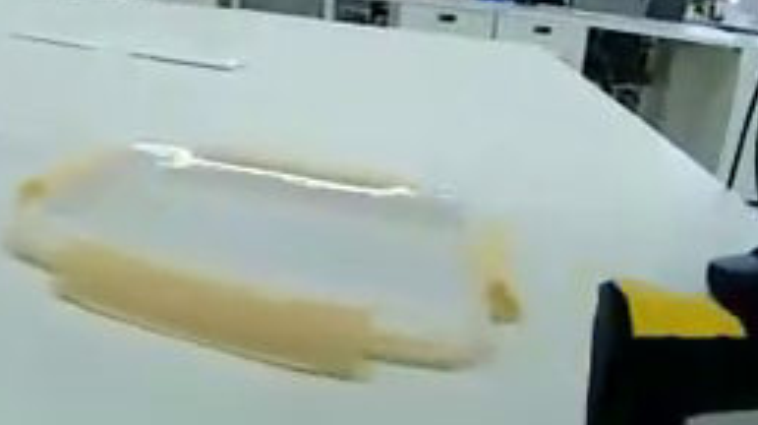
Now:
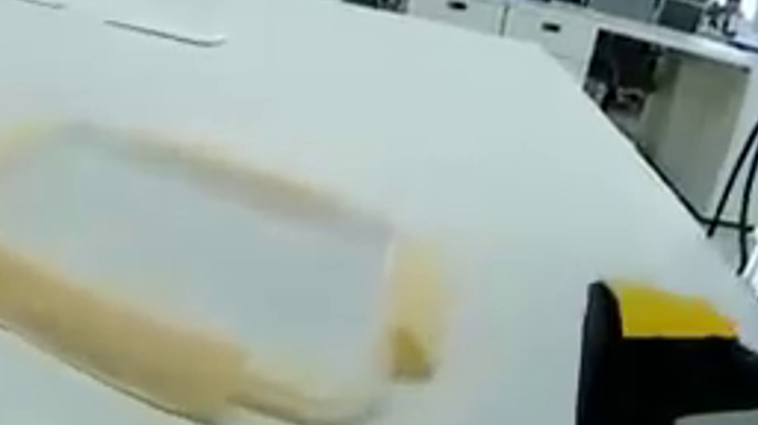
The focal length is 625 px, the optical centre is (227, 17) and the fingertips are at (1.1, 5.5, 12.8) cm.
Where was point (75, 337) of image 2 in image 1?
[199, 323]
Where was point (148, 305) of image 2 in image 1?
[269, 283]
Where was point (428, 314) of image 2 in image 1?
[513, 270]
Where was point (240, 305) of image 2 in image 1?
[346, 279]
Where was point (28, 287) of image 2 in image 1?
[142, 287]
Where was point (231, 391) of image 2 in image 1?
[361, 349]
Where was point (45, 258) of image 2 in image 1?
[153, 261]
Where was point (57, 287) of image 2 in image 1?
[169, 284]
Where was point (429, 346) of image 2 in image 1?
[519, 296]
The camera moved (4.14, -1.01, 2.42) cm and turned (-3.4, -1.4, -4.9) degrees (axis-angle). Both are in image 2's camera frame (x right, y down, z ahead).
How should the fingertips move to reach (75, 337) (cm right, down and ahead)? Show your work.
In image 1: (199, 323)
Lens distortion: too large to triangulate
Depth by eye ~ 17.7 cm
Right of the camera ~ -4.9 cm
Down from the camera ~ 10.3 cm
Offset = (right, down, depth) - fingertips = (-4.9, 10.3, 17.7) - (1.1, 5.5, 12.8) = (-6.0, 4.8, 4.9) cm
Is that point where the fingertips would close? no
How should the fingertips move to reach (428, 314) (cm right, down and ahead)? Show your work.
In image 1: (513, 270)
Lens distortion: too large to triangulate
Depth by eye ~ 22.1 cm
Right of the camera ~ 8.1 cm
Down from the camera ~ 12.0 cm
Offset = (right, down, depth) - fingertips = (8.1, 12.0, 22.1) - (1.1, 5.5, 12.8) = (7.0, 6.5, 9.3) cm
Is that point where the fingertips would close? no
